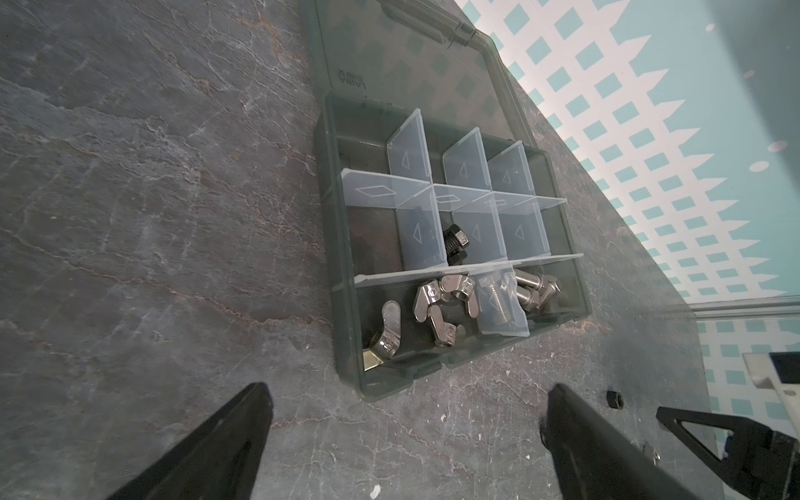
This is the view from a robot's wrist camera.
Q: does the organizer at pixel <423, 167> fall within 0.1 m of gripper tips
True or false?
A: False
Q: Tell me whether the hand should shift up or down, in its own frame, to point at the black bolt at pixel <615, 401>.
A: Down
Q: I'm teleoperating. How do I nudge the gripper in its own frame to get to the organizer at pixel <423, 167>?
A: Right: 0.018 m, up: 0.036 m, forward: 0.165 m
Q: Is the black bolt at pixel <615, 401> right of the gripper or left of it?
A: Right
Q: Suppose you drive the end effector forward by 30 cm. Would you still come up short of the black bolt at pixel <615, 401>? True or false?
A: False
